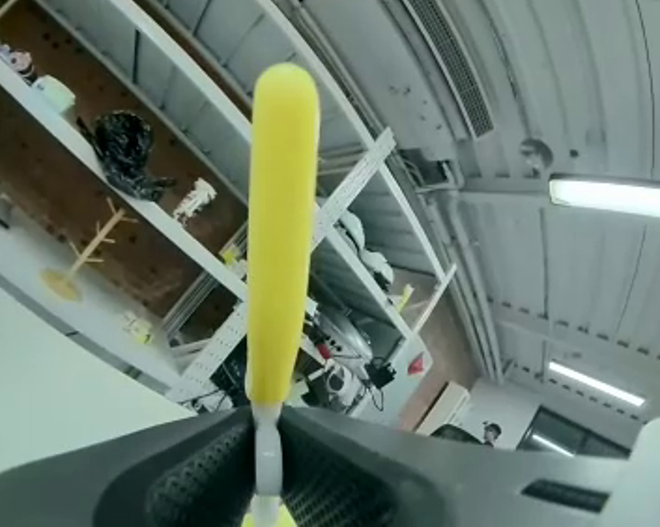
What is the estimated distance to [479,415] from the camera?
162.38 inches

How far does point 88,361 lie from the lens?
0.996ft

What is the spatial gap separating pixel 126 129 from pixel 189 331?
1142 millimetres

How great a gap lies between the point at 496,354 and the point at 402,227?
10.059ft

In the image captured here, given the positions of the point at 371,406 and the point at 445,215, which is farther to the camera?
the point at 445,215

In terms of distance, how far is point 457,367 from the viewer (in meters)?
3.886

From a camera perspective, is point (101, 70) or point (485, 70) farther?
point (485, 70)

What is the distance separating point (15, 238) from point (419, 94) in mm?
2180

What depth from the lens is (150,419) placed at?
1.052ft

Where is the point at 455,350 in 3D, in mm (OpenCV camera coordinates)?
(1703, 1135, 3705)

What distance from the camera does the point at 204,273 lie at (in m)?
1.447

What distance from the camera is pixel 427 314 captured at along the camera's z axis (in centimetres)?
176.0

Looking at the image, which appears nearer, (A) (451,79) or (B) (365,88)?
(A) (451,79)

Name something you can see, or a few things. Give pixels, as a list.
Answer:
- brush (283,227)

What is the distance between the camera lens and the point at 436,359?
11.225 ft

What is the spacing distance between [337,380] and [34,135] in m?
1.956

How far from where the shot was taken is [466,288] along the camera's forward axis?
290.5cm

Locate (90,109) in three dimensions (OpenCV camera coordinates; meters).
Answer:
(-1.133, -0.799, 0.974)
